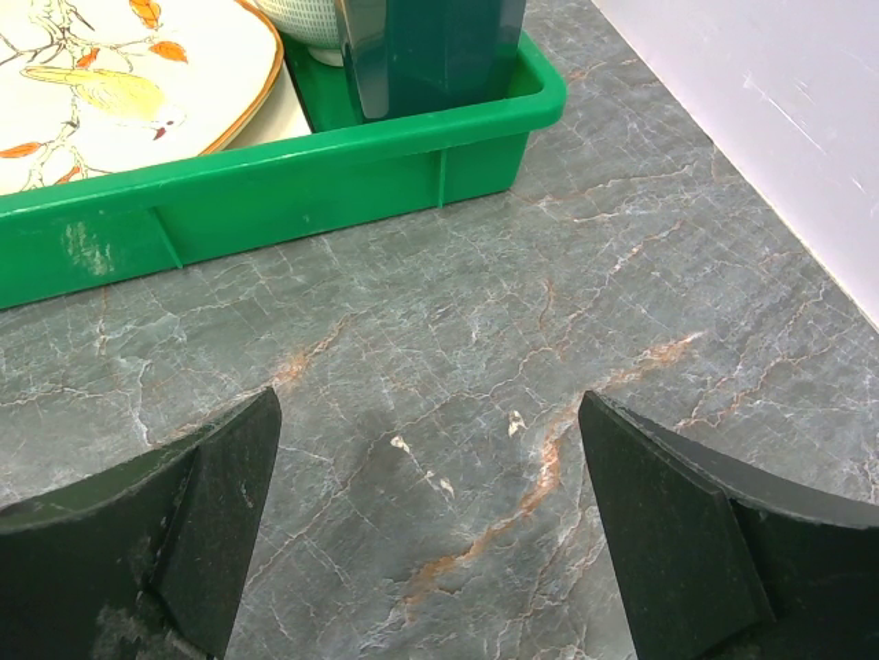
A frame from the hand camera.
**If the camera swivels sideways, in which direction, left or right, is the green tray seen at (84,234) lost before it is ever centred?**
right

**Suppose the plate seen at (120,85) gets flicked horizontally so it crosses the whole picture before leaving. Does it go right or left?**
right

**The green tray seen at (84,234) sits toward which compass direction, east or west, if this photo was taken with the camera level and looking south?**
east

